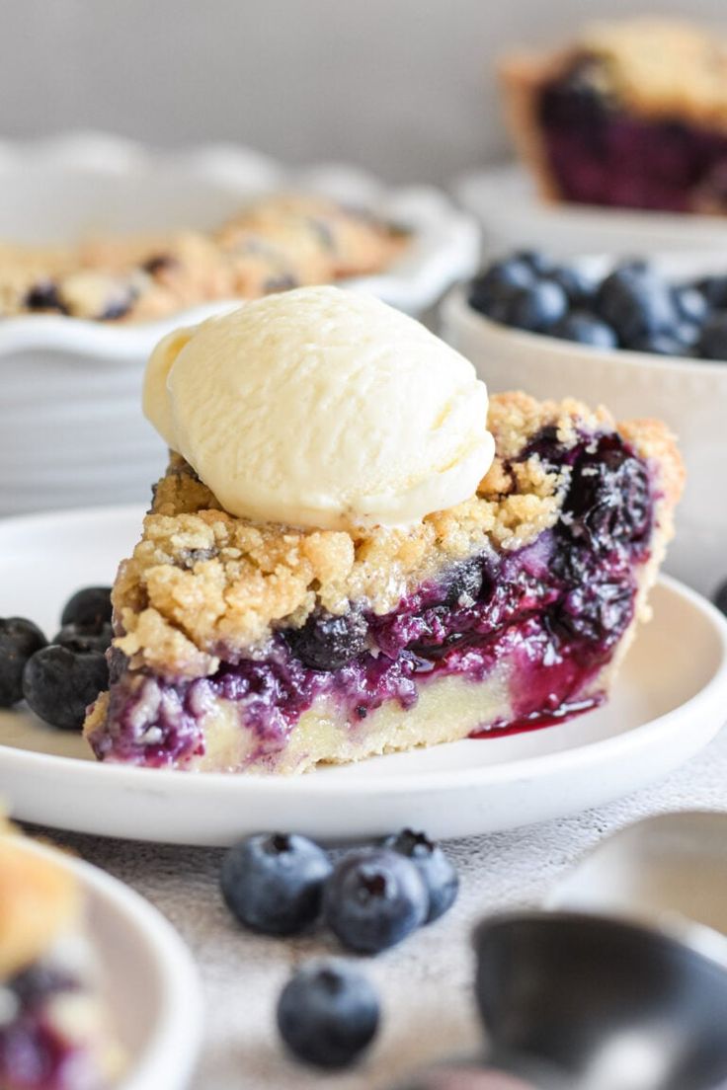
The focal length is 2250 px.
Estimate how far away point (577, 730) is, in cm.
40.3
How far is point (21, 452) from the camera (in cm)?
51.0
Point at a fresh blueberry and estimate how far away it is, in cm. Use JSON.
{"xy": [275, 882], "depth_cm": 33.6}
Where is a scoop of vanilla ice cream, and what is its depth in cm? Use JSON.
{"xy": [320, 411], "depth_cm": 38.3}
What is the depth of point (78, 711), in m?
0.385
